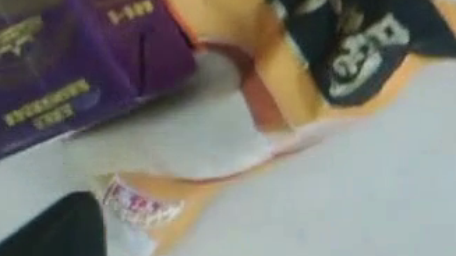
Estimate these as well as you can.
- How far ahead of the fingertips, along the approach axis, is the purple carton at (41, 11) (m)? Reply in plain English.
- In the pointing direction, the distance still to close between the jaws and the purple carton at (41, 11) is 0.059m.
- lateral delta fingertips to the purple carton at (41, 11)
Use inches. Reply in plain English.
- Lining my fingers up with the purple carton at (41, 11) takes a sideways move of 2.7in left.
